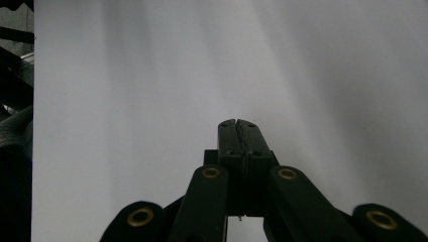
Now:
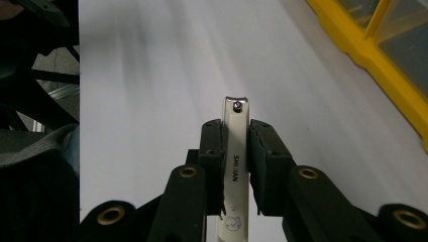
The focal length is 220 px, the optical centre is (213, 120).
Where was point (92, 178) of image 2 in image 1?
[54, 216]
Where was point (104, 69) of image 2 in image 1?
[75, 33]
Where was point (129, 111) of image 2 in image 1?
[115, 106]
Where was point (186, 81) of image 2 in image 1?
[208, 63]
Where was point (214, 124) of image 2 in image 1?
on the gripper
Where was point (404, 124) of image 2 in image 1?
out of view
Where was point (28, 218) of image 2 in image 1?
out of view
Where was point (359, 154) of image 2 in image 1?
out of view
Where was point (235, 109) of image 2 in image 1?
moved
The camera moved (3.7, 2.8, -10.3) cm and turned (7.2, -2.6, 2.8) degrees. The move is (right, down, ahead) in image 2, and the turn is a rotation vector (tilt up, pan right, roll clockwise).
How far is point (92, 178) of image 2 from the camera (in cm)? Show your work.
In image 1: (54, 216)
Lens distortion: small
Corrected for the turn = (54, 216) rotated by (-7.2, 2.6, -2.8) degrees = (64, 255)
Disparity in y = 255 − 178 = 77 px
Pixels from centre = 255 − 120 = 135 px
Depth = (focal length × move down − pixels from centre × move ahead) / disparity = (220 × 2.8 − 135 × (-10.3)) / 77 = (616 − (-1390.5)) / 77 = 2006.5 / 77 = 26.1 cm
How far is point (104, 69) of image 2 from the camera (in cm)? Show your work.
In image 1: (75, 33)
Lens distortion: small
Corrected for the turn = (75, 33) rotated by (-7.2, 2.6, -2.8) degrees = (90, 71)
Disparity in x = 90 − 104 = -14 px
Pixels from centre = 90 − 213 = -123 px
Depth = (focal length × move right − pixels from centre × move ahead) / disparity = (220 × 3.7 − (-123) × (-10.3)) / (-14) = (814 − 1266.9) / (-14) = -452.9 / (-14) = 32.4 cm
